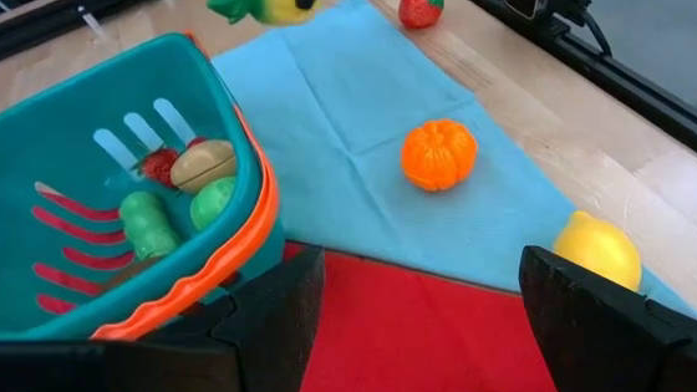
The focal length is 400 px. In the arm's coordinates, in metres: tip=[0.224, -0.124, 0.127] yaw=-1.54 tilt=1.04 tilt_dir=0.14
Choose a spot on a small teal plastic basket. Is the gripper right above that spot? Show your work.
Small teal plastic basket: at (70, 141)
Where the gripper would land: (455, 390)
Gap right in the picture ≈ -0.284 m
Gap up in the picture ≈ 0.182 m
Picture right, in the arm's axes = (cos(yaw), sin(yaw)) = (cos(-1.54), sin(-1.54)) = (0.031, -1.000)
Picture up, in the arm's axes = (-sin(yaw), cos(yaw)) = (1.000, 0.031)
Move = gap right · picture right + gap up · picture up = -0.284 · (0.031, -1.000) + 0.182 · (1.000, 0.031) = (0.173, 0.290) m
Target = tip + move = (0.224, -0.124) + (0.173, 0.290) = (0.397, 0.166) m
Length of the move = √(0.173² + 0.290²) = 0.338 m
Lined up (within 0.02 m)? 0.338 ≥ 0.02, so no
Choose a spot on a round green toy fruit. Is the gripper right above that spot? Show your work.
Round green toy fruit: at (212, 199)
Where the gripper would land: (455, 390)
Gap right in the picture ≈ -0.143 m
Gap up in the picture ≈ 0.109 m
Picture right, in the arm's axes = (cos(yaw), sin(yaw)) = (cos(-1.54), sin(-1.54)) = (0.031, -1.000)
Picture up, in the arm's axes = (-sin(yaw), cos(yaw)) = (1.000, 0.031)
Move = gap right · picture right + gap up · picture up = -0.143 · (0.031, -1.000) + 0.109 · (1.000, 0.031) = (0.105, 0.146) m
Target = tip + move = (0.224, -0.124) + (0.105, 0.146) = (0.329, 0.022) m
Length of the move = √(0.105² + 0.146²) = 0.180 m
Lined up (within 0.02 m)? 0.180 ≥ 0.02, so no
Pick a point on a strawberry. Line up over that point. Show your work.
Strawberry: at (422, 5)
Where the gripper would land: (455, 390)
Gap right in the picture ≈ 0.006 m, after correcting for the viewing angle (in raw pixels, the point is left of the landing spot)
Gap up in the picture ≈ 0.337 m
Picture right, in the arm's axes = (cos(yaw), sin(yaw)) = (cos(-1.54), sin(-1.54)) = (0.031, -1.000)
Picture up, in the arm's axes = (-sin(yaw), cos(yaw)) = (1.000, 0.031)
Move = gap right · picture right + gap up · picture up = 0.006 · (0.031, -1.000) + 0.337 · (1.000, 0.031) = (0.337, 0.004) m
Target = tip + move = (0.224, -0.124) + (0.337, 0.004) = (0.561, -0.120) m
Length of the move = √(0.337² + 0.004²) = 0.337 m
Lined up before the move (within 0.02 m)? 0.337 ≥ 0.02, so no
